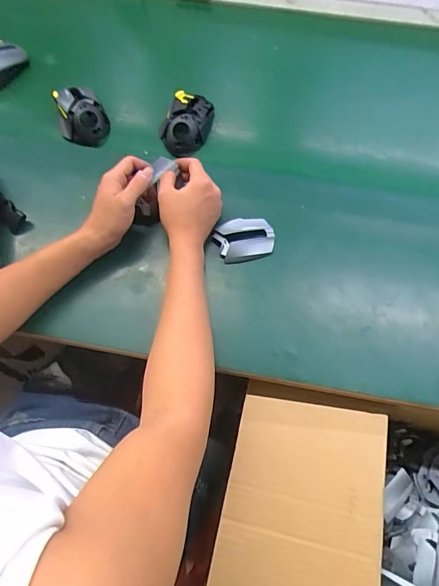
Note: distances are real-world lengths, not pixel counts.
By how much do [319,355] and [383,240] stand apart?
7.69 inches

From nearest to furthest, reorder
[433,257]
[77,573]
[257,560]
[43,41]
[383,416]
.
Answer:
1. [77,573]
2. [257,560]
3. [383,416]
4. [433,257]
5. [43,41]

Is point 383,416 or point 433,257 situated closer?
point 383,416

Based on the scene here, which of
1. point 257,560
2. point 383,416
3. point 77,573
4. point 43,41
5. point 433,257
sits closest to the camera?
point 77,573

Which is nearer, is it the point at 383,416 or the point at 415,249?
the point at 383,416

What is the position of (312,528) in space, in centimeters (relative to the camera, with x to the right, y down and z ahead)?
(10.4, 26.2, 44.1)

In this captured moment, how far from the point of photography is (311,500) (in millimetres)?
453

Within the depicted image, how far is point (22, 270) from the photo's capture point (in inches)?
18.01

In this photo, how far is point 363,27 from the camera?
0.717m

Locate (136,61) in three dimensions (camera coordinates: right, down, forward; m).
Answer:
(-0.172, -0.481, 0.825)

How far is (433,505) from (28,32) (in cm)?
112.4

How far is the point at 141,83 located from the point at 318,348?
2.245 ft

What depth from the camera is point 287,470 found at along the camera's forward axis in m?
0.469

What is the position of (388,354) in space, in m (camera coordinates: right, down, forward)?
(0.214, 0.078, 0.500)

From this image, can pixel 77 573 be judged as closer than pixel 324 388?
Yes

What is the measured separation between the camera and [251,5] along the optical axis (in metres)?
0.740

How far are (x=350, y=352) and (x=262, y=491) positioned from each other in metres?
0.198

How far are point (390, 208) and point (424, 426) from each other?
313 millimetres

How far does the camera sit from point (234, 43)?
2.422 feet

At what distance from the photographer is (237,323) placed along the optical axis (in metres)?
0.506

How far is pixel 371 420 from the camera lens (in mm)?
491

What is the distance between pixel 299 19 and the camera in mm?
724

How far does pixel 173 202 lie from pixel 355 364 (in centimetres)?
30.5
